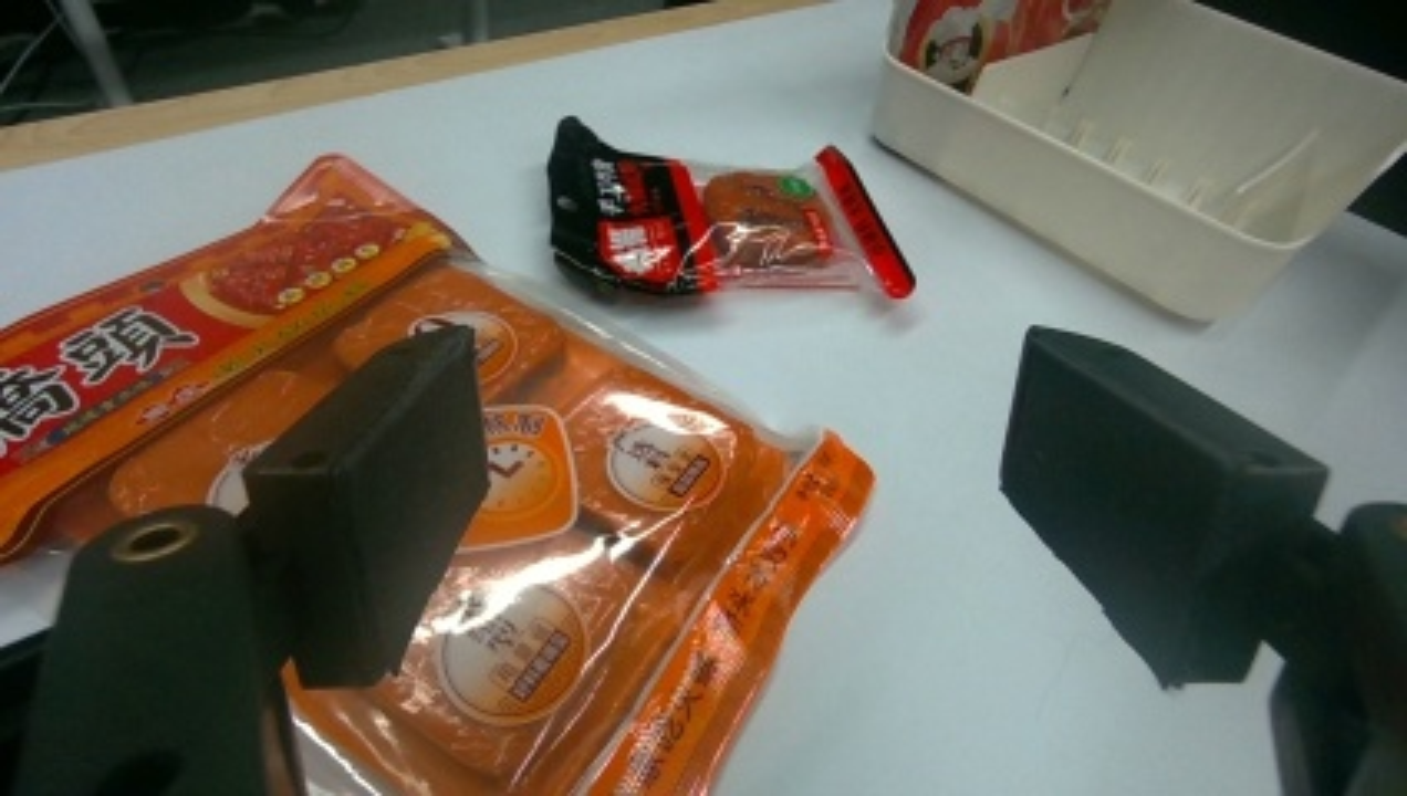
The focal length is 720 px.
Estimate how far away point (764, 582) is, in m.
0.208
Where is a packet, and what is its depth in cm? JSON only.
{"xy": [671, 227], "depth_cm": 31.1}
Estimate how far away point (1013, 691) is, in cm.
20.6
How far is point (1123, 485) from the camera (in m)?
0.082
